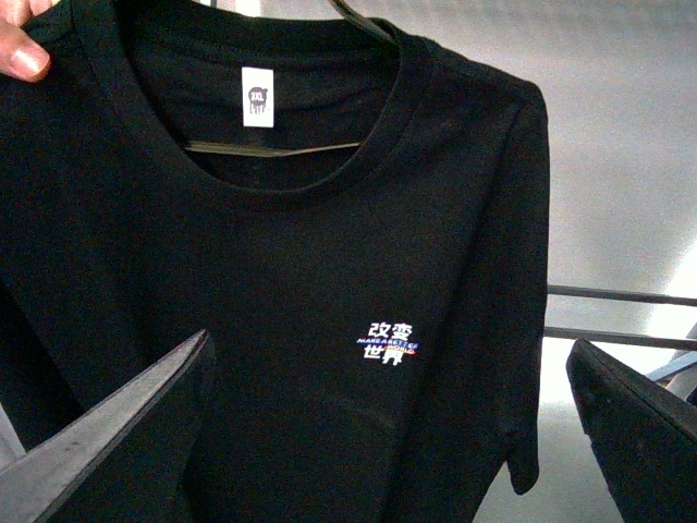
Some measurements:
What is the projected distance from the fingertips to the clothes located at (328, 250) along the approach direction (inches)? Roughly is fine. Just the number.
7
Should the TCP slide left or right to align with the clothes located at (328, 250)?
left
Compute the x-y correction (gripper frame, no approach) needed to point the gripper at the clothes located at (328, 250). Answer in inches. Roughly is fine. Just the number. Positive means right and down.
-1, 3
